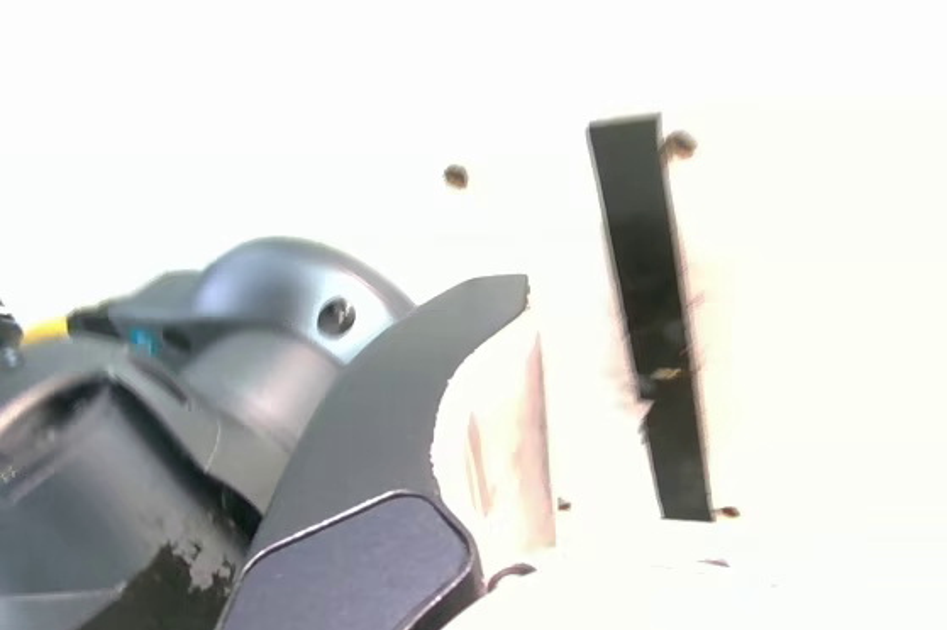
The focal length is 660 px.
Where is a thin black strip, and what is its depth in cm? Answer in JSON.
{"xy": [631, 175], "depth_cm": 17.7}
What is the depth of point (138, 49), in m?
0.20
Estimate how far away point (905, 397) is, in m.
0.19
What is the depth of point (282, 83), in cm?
19.2
